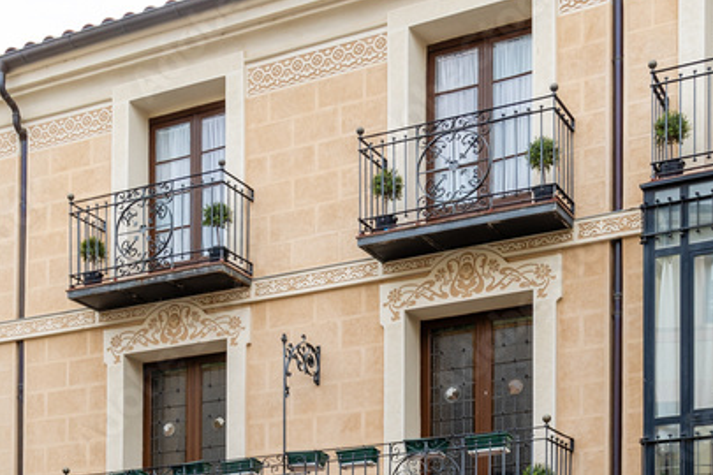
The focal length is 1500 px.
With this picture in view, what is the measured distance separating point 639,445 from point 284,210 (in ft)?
14.5

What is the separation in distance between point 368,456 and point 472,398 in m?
1.12

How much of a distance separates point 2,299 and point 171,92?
308cm

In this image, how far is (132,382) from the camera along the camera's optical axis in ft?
51.8

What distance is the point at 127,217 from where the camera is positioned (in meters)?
15.8

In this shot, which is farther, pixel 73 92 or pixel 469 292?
pixel 73 92

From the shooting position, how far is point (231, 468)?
1446 centimetres

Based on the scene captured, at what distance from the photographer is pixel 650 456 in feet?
39.5

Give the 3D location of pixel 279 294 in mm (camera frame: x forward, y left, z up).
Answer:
(14836, 769, -570)

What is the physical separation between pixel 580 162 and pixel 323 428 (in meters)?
3.52

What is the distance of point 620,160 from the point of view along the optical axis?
1321cm

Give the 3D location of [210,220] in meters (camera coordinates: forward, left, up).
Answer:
(15.10, 1.47, 0.16)

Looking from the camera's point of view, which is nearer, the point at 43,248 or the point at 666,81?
the point at 666,81

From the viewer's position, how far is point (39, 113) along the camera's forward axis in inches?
666

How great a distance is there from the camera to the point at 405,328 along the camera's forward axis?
13991 mm

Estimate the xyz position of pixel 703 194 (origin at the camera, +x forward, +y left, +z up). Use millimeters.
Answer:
(12247, -2816, 345)

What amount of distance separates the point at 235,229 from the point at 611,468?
473 cm

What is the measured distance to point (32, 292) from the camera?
54.2ft

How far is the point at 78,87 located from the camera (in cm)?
1667

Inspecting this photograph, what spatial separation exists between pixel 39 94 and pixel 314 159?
382 centimetres

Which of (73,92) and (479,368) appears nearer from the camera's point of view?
(479,368)
